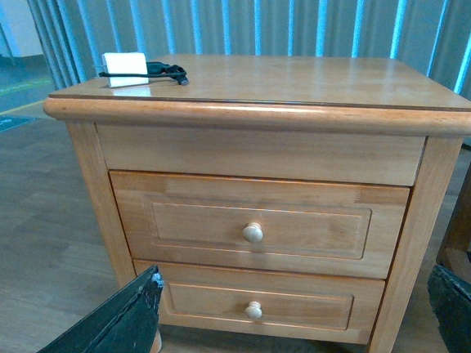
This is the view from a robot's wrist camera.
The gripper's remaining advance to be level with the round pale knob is 0.26 m.
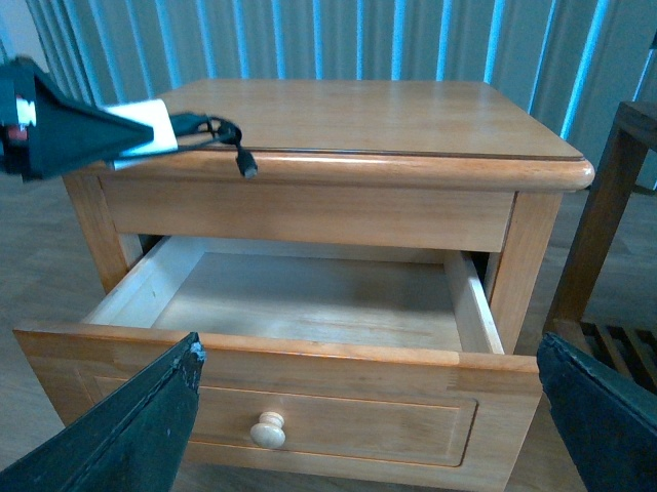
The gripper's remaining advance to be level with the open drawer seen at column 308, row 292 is 0.33 m.
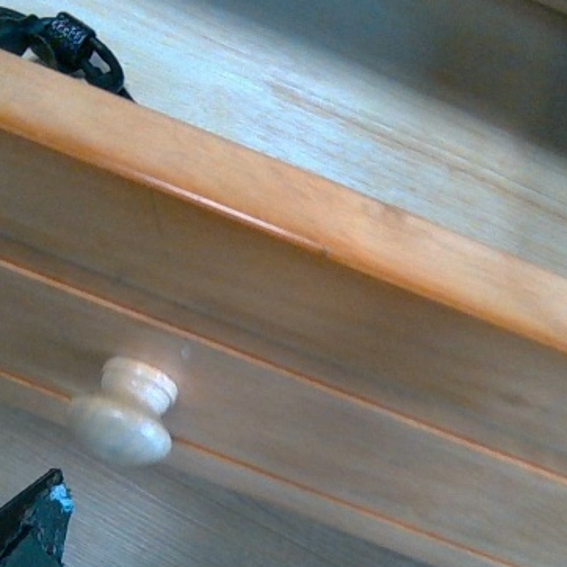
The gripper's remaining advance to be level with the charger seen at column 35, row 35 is 0.16 m.
